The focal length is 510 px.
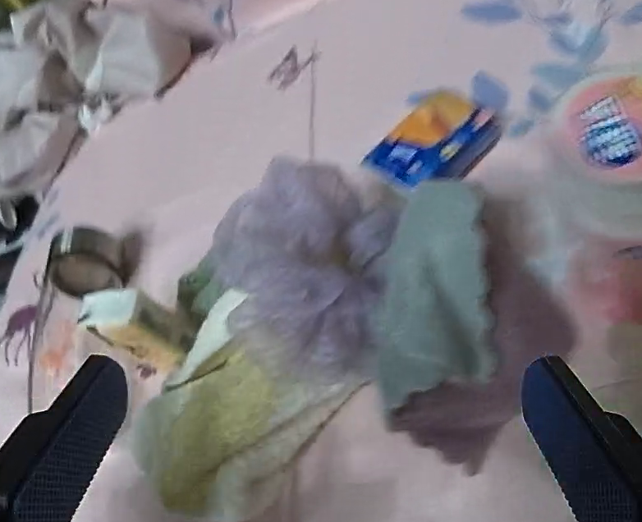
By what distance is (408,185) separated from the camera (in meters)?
0.285

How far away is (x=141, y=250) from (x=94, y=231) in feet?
0.157

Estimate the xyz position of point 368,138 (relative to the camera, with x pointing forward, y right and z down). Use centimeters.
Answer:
(35.9, 3.4, -8.9)

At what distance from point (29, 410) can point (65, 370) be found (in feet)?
0.182

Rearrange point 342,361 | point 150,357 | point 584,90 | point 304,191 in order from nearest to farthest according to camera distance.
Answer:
point 584,90
point 342,361
point 304,191
point 150,357

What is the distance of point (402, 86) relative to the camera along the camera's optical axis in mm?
371

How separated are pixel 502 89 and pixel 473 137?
0.223ft

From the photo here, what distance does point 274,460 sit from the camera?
0.778ft

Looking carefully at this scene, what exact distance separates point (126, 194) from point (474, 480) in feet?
1.346

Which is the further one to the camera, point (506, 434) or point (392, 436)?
point (392, 436)

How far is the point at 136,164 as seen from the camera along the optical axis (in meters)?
0.498

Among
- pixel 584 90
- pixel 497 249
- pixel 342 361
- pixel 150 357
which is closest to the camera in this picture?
pixel 584 90

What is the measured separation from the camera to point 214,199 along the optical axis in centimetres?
40.6

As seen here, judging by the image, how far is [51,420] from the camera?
8.3 centimetres

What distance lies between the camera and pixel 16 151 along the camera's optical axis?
540 millimetres

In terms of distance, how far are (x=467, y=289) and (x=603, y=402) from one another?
0.087m

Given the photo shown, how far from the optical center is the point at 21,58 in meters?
0.505

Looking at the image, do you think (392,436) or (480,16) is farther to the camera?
(480,16)

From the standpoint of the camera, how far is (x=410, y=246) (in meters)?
0.206

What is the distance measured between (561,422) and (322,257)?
0.139 metres

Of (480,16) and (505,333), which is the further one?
(480,16)

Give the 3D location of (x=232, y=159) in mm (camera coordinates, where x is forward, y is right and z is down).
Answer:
(423, -76, -86)

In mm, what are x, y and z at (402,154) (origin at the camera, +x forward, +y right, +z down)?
(296, 49, -63)
